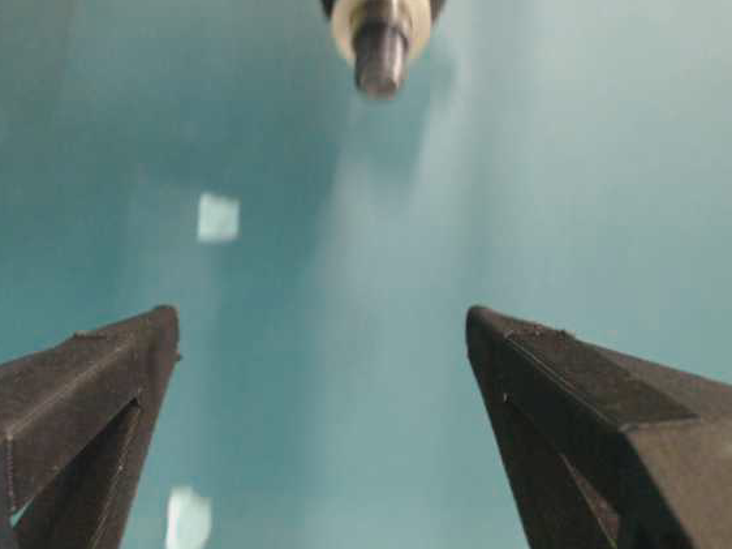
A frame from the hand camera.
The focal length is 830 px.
Query: what is distance of the shaft to the camera
In m, please. Digits only.
Result: 0.159
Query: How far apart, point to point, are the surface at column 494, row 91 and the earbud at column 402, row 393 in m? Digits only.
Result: earbud not found
Query: If you stretched a string from the surface at column 674, row 235 straight to the surface at column 237, row 419, how long would it be in m? Digits only.
Result: 0.173
Query: Camera distance of the surface at column 7, row 374 in m? Digits only.
Result: 0.117
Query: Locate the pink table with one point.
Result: not in view
